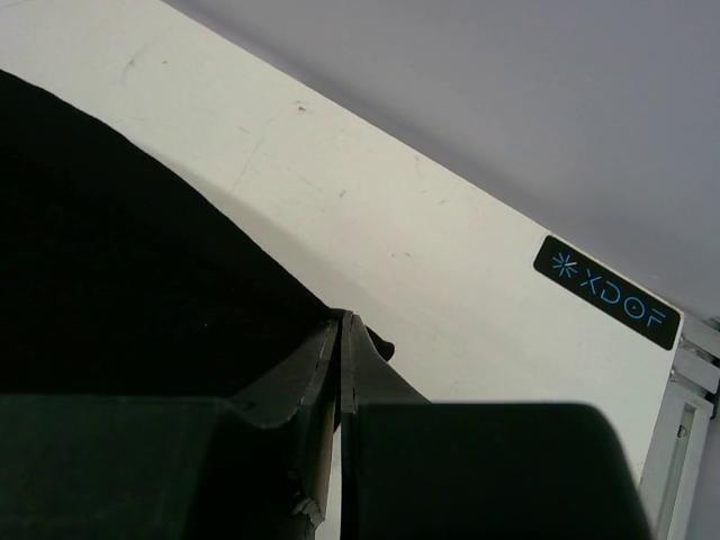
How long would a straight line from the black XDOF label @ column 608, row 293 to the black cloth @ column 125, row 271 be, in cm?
Approximately 31.8 cm.
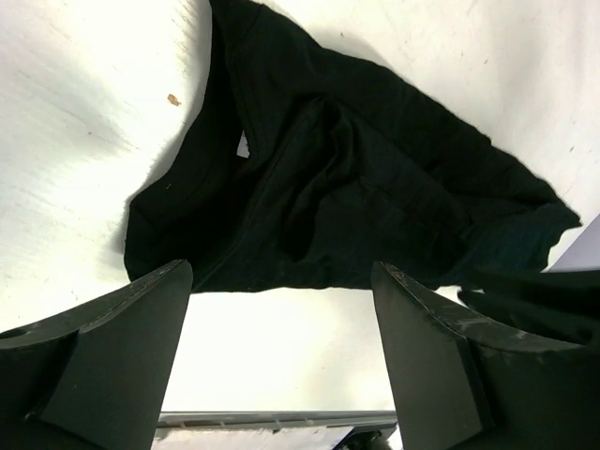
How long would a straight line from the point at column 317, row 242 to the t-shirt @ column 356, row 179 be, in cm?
Approximately 4.6 cm.
